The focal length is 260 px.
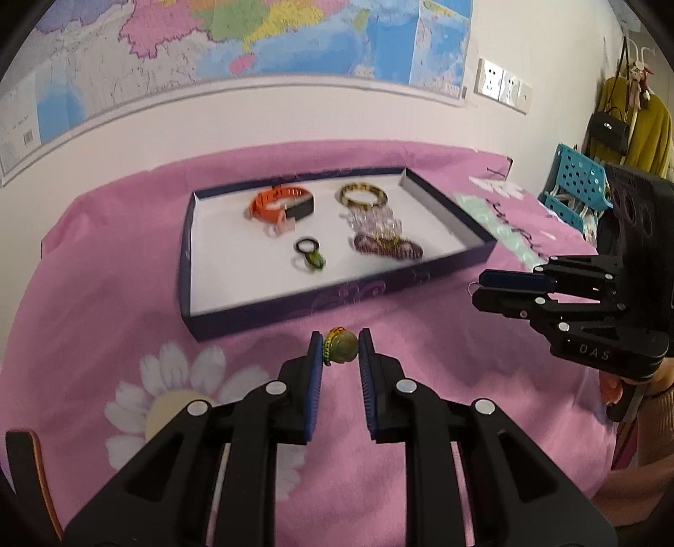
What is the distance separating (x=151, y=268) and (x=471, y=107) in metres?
0.631

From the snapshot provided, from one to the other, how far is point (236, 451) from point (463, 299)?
0.219 m

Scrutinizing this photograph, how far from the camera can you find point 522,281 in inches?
6.02

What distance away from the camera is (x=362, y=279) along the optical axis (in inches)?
7.29

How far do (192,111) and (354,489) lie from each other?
437 mm

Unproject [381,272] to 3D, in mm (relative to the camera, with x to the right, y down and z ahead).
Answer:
(31, 0, 190)

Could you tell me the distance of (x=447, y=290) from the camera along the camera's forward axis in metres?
0.224

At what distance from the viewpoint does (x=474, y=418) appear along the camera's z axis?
0.062 meters

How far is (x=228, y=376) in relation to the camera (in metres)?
0.149

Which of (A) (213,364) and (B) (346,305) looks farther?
(B) (346,305)

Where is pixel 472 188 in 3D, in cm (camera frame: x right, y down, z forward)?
(23.9, -14.9, 40.3)

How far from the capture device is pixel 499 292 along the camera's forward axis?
0.487ft

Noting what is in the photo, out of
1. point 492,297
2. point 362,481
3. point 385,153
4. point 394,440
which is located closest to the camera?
point 394,440

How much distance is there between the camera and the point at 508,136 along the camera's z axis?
0.518m

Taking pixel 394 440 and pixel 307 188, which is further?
pixel 307 188

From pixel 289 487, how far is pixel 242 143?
1.325 ft

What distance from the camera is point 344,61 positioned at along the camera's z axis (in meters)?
0.298

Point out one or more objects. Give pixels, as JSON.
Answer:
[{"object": "green beaded ring", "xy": [341, 346]}]
